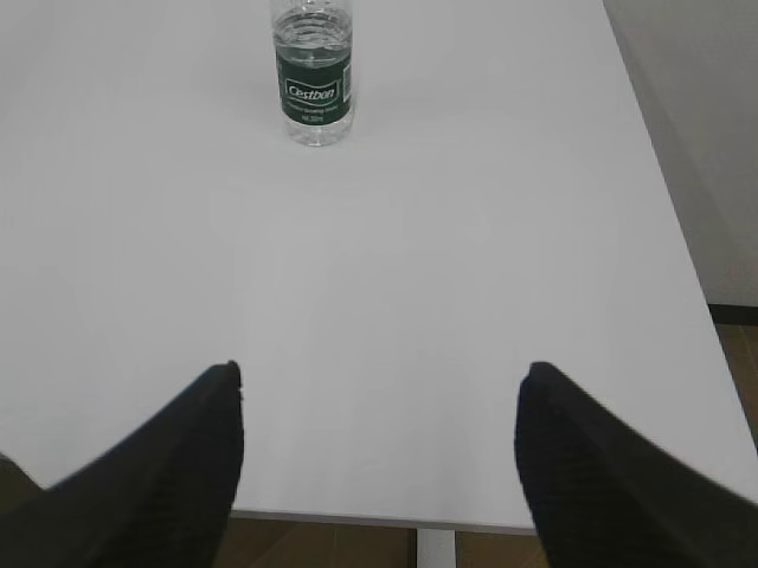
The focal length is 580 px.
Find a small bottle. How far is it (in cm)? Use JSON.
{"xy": [312, 28], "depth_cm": 41.5}
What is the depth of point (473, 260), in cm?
42.3
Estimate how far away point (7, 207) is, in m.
0.434
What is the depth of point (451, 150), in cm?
49.4
